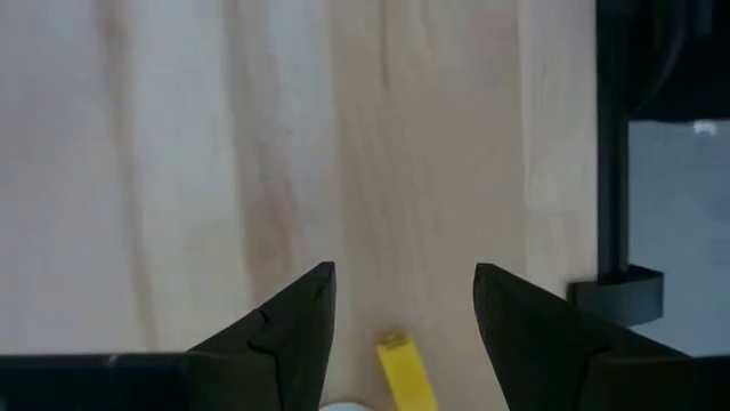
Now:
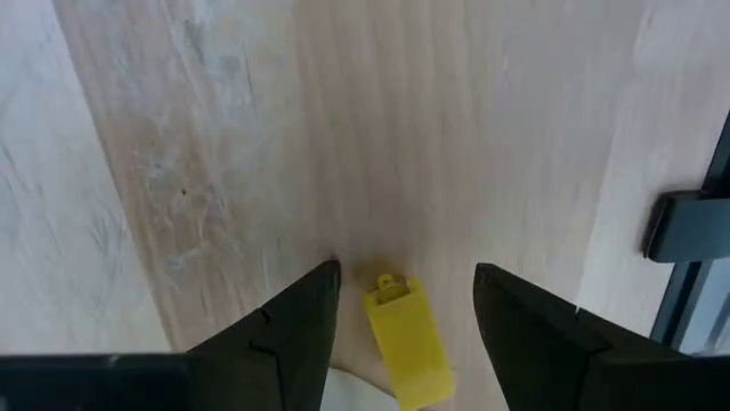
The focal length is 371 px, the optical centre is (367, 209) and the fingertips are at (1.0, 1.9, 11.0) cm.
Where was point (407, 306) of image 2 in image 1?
[405, 352]
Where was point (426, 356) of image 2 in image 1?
[419, 387]
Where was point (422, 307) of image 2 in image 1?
[415, 353]
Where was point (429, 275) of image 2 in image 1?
[419, 333]
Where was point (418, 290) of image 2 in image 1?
[413, 342]
